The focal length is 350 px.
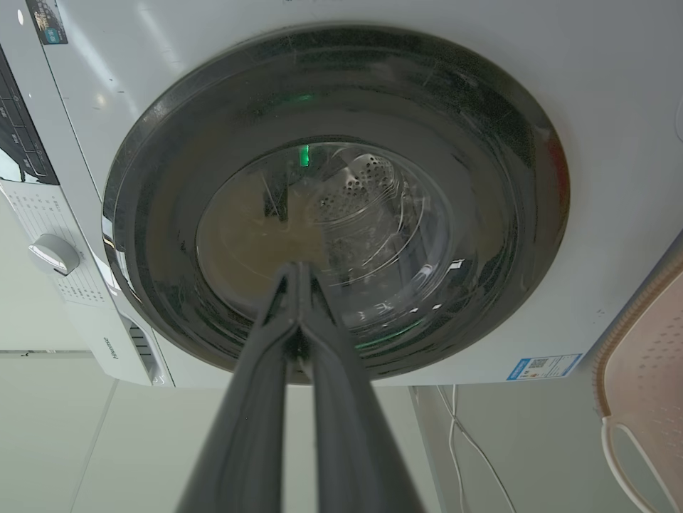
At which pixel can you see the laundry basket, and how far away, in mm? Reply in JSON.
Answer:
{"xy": [660, 343], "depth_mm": 438}

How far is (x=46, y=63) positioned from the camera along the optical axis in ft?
0.950

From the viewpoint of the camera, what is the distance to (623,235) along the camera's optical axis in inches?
18.69

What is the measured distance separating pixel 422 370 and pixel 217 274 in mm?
370

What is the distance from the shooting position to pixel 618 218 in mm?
456

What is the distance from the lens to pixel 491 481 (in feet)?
3.218

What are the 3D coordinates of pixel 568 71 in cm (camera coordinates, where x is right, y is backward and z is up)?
(20.5, -33.8, 16.8)

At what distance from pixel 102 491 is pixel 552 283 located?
3.991 feet

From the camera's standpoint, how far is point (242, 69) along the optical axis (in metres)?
0.270

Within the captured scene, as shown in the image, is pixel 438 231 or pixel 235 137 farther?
pixel 438 231

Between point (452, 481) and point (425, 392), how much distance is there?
293 millimetres

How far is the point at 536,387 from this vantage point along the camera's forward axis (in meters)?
0.788

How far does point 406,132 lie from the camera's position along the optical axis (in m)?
0.311

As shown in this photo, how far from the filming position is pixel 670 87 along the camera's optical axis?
14.31 inches

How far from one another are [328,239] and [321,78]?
0.766 ft

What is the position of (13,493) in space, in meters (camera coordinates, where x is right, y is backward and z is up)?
(-0.914, -0.838, -0.671)

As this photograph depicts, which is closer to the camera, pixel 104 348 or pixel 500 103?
pixel 500 103
